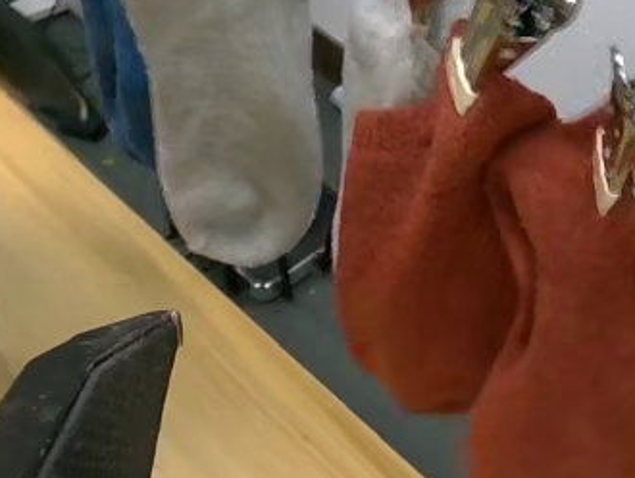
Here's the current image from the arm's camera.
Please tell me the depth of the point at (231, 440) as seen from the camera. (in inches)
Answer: About 13.4 inches.
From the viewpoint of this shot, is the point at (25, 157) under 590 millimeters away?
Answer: Yes.
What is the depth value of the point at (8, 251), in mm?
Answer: 413 millimeters.
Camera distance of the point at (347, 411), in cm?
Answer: 34.8 centimeters or so.
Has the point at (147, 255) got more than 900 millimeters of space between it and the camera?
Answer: No.
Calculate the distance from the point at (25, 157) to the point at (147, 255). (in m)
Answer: ~0.111 meters
